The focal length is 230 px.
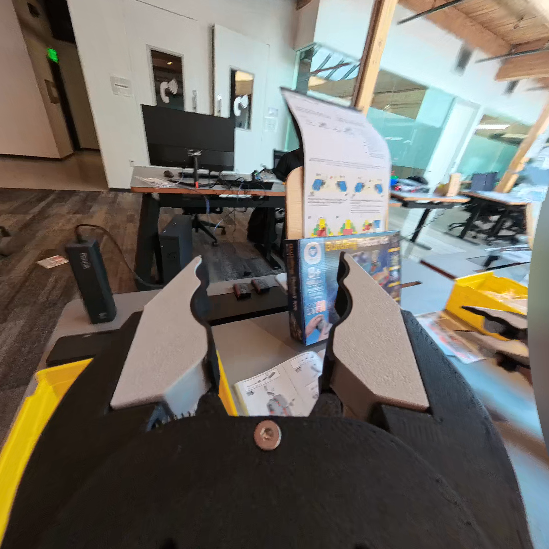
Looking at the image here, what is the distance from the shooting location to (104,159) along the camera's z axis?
3557 millimetres

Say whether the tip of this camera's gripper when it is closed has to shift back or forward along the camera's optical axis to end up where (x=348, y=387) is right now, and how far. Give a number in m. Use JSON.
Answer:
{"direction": "back", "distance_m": 0.086}

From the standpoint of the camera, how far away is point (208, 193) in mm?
1532

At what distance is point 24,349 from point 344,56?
5295mm

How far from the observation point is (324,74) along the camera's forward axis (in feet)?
12.529

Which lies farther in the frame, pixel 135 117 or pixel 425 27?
pixel 425 27

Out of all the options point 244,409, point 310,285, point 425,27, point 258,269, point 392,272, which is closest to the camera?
point 244,409

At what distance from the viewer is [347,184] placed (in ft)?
1.890

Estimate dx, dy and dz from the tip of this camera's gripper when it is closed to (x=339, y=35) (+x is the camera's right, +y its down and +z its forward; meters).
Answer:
(0.994, -3.649, 3.379)

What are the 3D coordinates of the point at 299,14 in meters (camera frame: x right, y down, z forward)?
(0.392, -4.117, 3.646)

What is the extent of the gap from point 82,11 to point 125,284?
141.86 inches

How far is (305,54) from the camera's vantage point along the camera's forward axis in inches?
149.02

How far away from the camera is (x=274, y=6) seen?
348.2 centimetres

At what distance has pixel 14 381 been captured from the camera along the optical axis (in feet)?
3.451

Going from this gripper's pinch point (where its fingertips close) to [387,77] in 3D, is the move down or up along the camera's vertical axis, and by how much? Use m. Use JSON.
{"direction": "up", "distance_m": 3.629}

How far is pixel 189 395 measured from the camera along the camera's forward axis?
0.068 meters

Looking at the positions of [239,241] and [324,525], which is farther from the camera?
[239,241]

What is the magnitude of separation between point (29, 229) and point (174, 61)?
301.0 cm

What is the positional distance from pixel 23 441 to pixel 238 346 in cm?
31.0

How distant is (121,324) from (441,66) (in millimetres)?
6894

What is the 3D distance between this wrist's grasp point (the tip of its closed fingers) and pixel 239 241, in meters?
2.637

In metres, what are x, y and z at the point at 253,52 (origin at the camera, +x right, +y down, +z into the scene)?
(-0.328, -3.512, 3.648)

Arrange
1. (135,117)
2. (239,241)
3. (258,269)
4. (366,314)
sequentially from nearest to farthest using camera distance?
(366,314)
(258,269)
(239,241)
(135,117)

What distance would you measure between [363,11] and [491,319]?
17.022 ft

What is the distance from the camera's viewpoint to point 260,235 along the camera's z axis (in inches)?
104.31

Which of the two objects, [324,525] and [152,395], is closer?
[324,525]

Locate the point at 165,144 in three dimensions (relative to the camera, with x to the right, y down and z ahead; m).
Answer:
(-0.658, -0.783, 1.390)
